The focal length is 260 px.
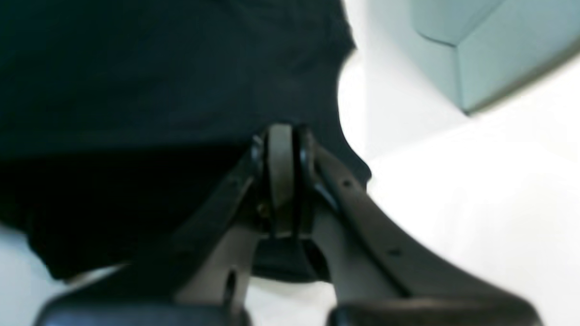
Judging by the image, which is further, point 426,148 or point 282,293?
point 426,148

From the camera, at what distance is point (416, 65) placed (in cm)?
32.5

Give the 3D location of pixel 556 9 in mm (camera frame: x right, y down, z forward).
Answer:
(235, -136, 223)

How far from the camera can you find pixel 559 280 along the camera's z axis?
0.912ft

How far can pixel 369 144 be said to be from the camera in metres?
0.28

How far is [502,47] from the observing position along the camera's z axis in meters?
0.27

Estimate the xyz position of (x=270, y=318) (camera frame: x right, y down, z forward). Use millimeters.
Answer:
(-16, 125, 211)

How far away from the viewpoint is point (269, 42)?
0.943 feet

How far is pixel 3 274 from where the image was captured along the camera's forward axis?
180 millimetres

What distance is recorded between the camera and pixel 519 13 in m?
0.26

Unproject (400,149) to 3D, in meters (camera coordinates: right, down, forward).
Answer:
(0.120, -0.015, 0.283)

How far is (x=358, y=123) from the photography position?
0.28 m

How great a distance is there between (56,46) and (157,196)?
0.566 ft

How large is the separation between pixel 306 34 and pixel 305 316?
0.29 m

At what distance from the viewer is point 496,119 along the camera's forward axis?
12.91 inches

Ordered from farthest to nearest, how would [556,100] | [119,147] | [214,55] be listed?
1. [556,100]
2. [214,55]
3. [119,147]

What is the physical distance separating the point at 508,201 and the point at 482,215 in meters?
0.04

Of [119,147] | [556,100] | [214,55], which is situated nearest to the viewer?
[119,147]

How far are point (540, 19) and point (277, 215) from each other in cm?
31.4

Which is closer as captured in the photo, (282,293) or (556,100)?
(282,293)

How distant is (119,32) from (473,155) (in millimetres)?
400

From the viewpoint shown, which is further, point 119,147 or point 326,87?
point 326,87

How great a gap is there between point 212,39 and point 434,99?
26.4cm
